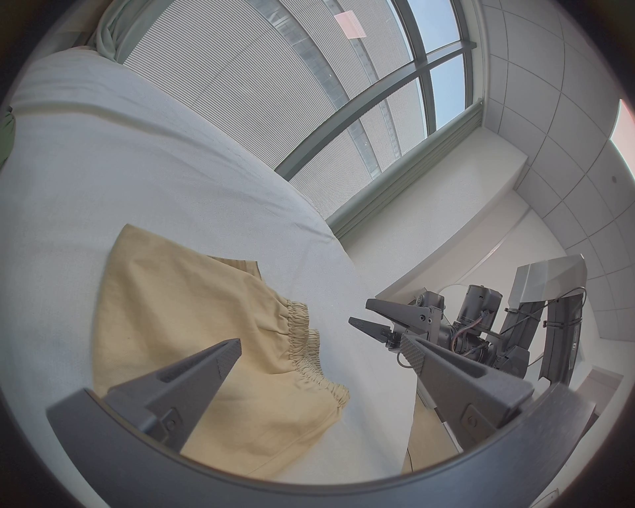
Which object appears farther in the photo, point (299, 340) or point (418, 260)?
point (418, 260)

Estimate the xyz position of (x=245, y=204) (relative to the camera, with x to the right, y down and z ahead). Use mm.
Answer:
(-191, -132, 426)

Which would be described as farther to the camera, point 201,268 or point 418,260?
point 418,260

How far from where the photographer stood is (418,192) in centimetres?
172.1

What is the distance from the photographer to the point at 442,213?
1.562 m

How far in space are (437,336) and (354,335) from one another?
291 millimetres

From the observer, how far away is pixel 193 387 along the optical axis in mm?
46

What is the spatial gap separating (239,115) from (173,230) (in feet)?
3.541

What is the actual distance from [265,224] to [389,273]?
5.304 ft

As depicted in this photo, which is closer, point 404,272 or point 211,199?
point 211,199

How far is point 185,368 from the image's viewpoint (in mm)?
49

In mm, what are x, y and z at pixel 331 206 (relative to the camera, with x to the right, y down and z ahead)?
(147, -485, 1699)

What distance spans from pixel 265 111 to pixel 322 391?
1.335m

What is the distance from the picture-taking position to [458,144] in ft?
5.033

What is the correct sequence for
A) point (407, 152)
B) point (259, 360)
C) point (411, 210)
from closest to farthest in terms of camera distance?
point (259, 360) < point (407, 152) < point (411, 210)

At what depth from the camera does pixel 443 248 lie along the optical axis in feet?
5.450

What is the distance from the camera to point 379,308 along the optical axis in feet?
0.580

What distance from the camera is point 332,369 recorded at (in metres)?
0.266

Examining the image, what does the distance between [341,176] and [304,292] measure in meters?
1.382

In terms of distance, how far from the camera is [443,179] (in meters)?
1.604

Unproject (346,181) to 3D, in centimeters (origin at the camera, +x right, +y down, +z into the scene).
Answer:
(27.9, -69.3, 154.2)

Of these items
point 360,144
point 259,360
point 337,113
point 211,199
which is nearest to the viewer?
point 259,360

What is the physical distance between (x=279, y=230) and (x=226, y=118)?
0.929m
